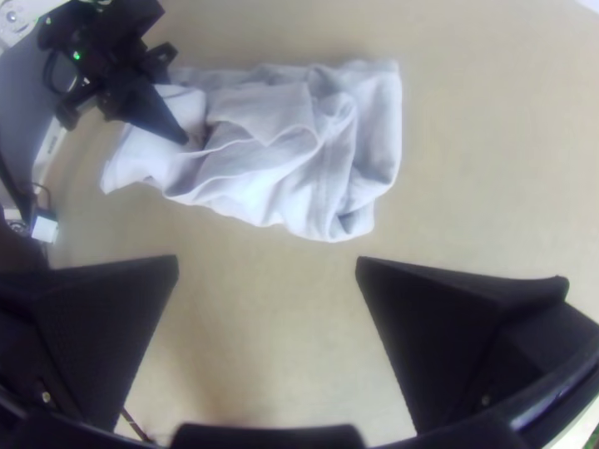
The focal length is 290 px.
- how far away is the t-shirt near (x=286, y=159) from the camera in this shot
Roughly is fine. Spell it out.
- nineteen centimetres
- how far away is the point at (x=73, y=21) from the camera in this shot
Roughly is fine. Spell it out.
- fourteen centimetres
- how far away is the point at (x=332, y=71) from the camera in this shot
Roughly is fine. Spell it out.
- twenty-three centimetres
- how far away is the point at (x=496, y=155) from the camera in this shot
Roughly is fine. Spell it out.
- nineteen centimetres
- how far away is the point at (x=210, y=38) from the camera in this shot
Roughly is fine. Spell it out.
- thirty-nine centimetres
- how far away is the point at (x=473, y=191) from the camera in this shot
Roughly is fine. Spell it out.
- twenty centimetres
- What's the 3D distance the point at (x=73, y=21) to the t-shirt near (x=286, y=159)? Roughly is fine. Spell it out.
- twenty-four centimetres
